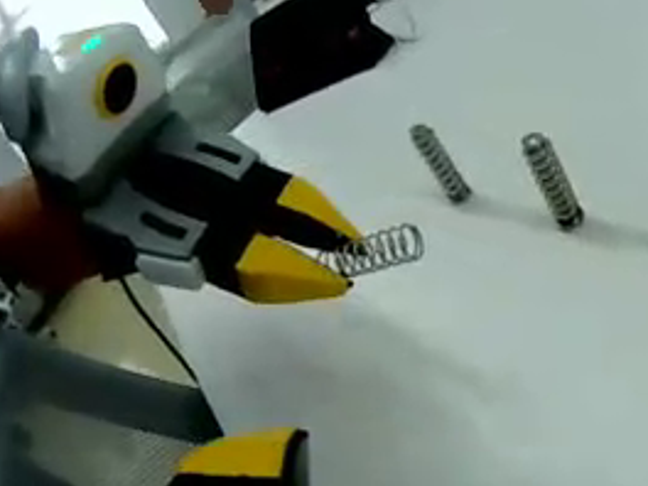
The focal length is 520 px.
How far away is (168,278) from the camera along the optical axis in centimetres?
22.9

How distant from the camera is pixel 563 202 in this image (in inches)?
9.42

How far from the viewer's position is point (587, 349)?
0.20 m

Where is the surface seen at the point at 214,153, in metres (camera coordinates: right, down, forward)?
(-0.058, -0.043, 0.259)

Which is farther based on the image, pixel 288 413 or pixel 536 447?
pixel 288 413

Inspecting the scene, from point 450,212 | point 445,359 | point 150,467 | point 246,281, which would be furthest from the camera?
point 150,467

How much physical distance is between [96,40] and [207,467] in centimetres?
18.6

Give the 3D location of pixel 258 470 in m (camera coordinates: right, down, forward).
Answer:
(-0.015, 0.043, 0.092)

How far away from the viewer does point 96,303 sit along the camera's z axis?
3290 millimetres

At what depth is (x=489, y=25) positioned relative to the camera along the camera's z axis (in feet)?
1.67

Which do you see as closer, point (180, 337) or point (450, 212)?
point (450, 212)

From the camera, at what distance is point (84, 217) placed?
229 millimetres

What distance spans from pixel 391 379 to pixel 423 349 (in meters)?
0.02

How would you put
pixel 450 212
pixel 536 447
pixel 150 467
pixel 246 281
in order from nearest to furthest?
pixel 536 447
pixel 246 281
pixel 450 212
pixel 150 467

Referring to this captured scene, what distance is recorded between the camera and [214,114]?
149.2 cm

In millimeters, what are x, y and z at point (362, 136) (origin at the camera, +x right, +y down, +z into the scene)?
(35, -103, 495)

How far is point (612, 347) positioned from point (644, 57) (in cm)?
24.2

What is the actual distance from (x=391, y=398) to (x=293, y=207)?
106 millimetres

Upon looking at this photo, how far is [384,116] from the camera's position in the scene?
0.49 metres

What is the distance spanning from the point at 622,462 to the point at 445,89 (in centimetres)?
37.9

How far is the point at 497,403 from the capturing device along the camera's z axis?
0.693 ft

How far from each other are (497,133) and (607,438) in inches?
9.66

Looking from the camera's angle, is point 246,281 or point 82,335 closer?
point 246,281
